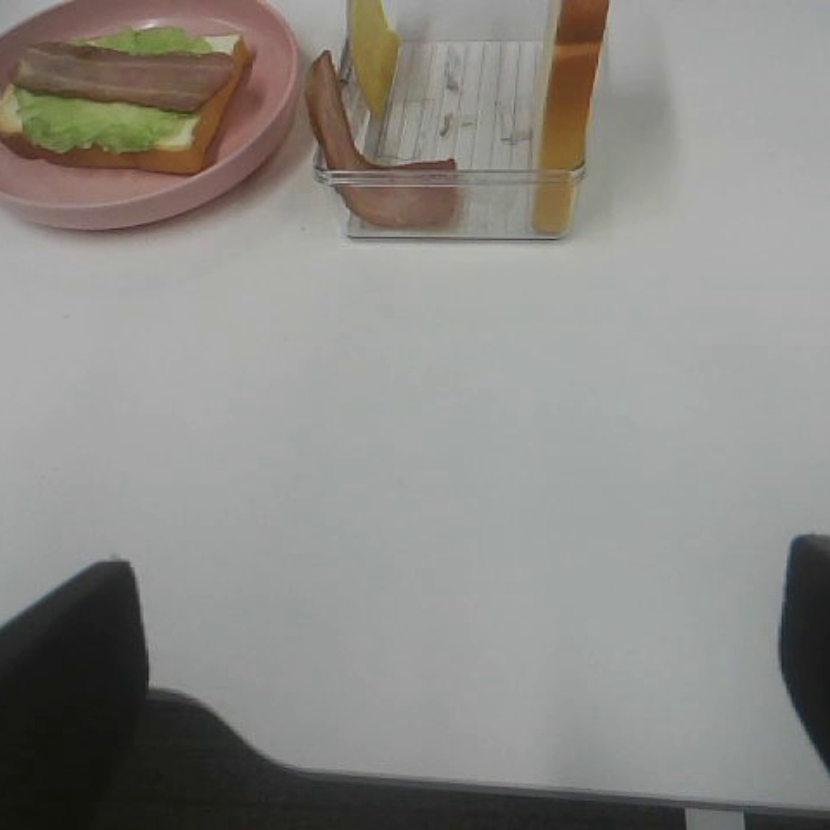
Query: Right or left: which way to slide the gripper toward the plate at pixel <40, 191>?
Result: Left, that's it.
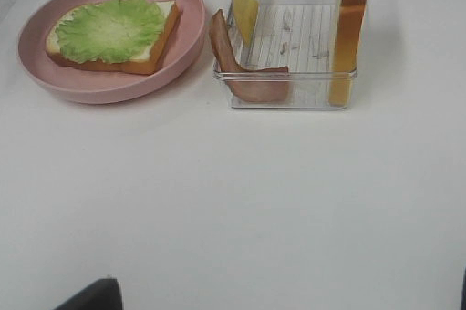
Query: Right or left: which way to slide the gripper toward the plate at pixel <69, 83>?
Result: Left, that's it.
